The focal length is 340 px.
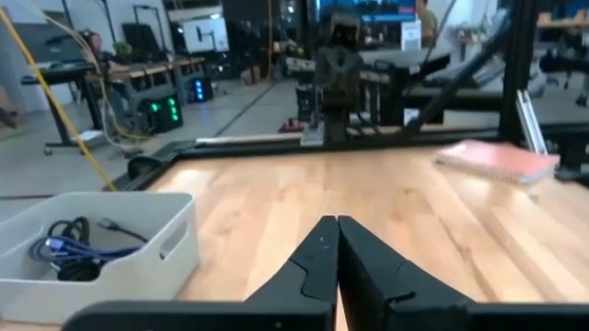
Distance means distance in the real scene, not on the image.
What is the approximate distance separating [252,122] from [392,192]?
13.799 feet

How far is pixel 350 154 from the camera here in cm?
73.8

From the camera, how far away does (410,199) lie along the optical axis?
516 mm

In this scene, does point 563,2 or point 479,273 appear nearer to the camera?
point 479,273

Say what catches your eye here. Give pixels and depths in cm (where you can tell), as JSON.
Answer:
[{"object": "pink notebook", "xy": [496, 158], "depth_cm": 61.5}, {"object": "cables", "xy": [74, 251]}]

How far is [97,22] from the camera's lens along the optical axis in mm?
4788

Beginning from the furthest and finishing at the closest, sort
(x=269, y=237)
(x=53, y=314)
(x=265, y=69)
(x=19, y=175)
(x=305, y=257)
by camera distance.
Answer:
(x=265, y=69) → (x=19, y=175) → (x=269, y=237) → (x=53, y=314) → (x=305, y=257)

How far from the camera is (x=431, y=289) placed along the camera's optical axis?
0.060m

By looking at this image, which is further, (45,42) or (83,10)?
(83,10)

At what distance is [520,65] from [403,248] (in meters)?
0.512

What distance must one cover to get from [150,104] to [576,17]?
5.490 m

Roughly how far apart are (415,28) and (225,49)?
484.7 cm

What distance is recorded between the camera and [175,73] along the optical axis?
18.149ft

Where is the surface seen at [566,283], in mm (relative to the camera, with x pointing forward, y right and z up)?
(320, 265, -115)

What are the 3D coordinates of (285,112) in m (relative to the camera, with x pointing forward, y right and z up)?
(4.981, -0.126, 0.768)

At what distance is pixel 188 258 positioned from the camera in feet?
1.257

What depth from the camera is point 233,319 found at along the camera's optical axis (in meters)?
0.034

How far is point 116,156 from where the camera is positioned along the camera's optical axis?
378.4cm
